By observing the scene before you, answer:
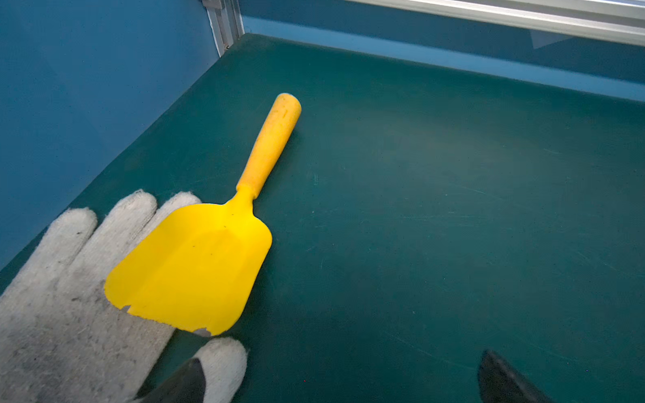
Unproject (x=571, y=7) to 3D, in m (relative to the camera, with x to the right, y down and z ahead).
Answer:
(0.239, -0.174, 0.251)

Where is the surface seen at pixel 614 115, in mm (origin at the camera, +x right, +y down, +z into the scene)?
(342, -95, 300)

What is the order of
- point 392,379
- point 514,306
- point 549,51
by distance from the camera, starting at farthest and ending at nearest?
point 549,51
point 514,306
point 392,379

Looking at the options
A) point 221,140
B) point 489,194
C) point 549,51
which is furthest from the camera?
point 549,51

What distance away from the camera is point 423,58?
1.178ft

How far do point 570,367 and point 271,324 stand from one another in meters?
0.18

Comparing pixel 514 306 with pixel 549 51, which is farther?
pixel 549 51

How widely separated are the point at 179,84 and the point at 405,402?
0.40 metres

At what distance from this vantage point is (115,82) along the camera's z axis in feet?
0.98

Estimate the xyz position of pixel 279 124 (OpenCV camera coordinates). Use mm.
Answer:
(-35, -59, 229)

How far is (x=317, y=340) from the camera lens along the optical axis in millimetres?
159

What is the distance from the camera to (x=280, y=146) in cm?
22.7

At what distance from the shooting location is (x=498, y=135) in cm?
27.4

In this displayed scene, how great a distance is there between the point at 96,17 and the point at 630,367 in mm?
492

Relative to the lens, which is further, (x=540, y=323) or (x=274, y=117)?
(x=274, y=117)

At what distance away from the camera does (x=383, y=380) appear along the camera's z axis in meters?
0.15

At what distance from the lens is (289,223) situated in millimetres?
208

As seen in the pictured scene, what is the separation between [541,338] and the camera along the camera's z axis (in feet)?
0.52

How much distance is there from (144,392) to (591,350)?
256 millimetres

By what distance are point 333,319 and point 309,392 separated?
0.124ft

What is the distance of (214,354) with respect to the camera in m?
0.14

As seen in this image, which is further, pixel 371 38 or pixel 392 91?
pixel 371 38

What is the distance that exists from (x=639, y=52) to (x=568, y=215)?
0.762 feet
